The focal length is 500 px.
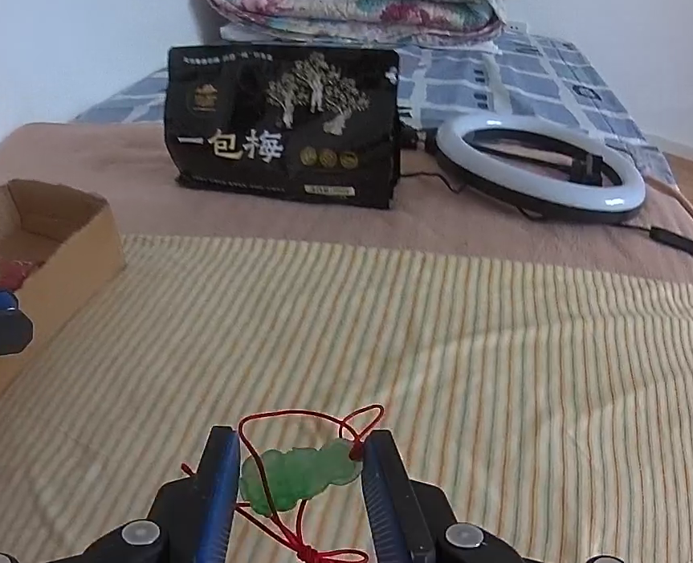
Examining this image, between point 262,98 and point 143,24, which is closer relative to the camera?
point 262,98

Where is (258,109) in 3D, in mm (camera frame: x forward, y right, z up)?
(449, -81, 166)

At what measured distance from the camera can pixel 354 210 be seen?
46.7cm

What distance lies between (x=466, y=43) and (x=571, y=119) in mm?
436

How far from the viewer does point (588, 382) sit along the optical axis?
29.9 cm

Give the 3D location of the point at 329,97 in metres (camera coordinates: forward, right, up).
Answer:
(0.431, -0.013, 0.168)

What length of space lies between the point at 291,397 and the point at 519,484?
14.6 cm

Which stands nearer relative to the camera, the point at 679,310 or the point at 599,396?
the point at 599,396

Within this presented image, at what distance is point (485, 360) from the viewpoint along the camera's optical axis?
1.038 feet

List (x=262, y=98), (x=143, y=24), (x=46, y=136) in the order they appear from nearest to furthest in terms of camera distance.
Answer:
(x=262, y=98) < (x=46, y=136) < (x=143, y=24)

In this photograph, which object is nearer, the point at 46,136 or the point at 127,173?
the point at 127,173

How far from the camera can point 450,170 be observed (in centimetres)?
50.3

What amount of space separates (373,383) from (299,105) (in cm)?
27.1

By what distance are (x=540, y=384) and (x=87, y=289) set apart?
343 mm

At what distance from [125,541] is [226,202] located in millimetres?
435

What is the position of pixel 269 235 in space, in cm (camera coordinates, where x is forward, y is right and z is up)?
(43.2, -6.8, 4.1)

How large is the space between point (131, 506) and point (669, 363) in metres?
0.372

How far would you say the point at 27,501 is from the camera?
0.733ft

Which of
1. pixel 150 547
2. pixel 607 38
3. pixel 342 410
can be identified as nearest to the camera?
pixel 150 547

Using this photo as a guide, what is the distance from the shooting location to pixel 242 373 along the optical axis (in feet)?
1.011

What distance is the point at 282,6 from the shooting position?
105.4cm

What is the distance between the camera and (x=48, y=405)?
0.916 feet

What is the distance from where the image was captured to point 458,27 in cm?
103.2
